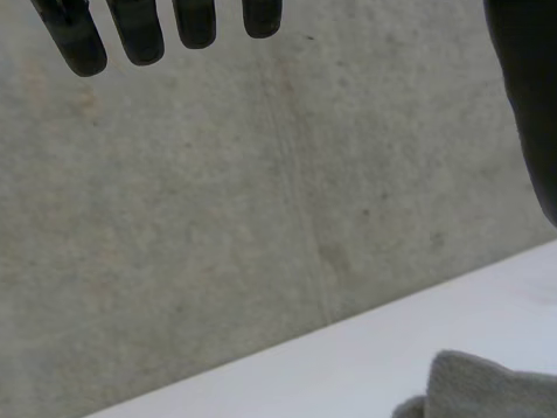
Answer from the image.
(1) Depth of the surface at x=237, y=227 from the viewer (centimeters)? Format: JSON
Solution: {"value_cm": 66.0}
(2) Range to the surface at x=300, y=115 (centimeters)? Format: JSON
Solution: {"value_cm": 66.9}
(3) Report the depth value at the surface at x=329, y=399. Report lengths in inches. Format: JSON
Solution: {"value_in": 20.3}
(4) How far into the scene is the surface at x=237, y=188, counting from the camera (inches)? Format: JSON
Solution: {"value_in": 25.8}
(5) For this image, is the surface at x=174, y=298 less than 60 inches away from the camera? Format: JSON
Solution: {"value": true}
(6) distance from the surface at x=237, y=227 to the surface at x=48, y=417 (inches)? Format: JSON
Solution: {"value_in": 14.0}
